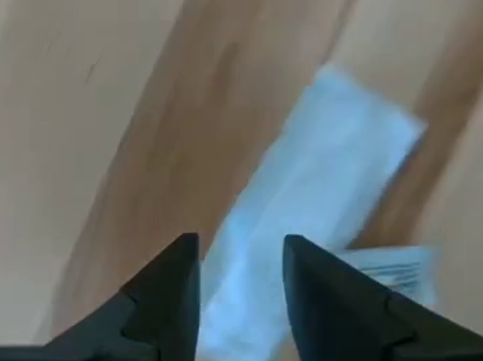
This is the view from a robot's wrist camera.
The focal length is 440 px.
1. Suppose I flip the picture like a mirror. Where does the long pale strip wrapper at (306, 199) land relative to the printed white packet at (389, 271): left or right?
Right
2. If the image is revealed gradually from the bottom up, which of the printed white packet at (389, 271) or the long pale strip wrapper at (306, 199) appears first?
The printed white packet
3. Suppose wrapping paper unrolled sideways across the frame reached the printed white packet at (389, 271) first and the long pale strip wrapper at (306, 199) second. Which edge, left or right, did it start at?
Right
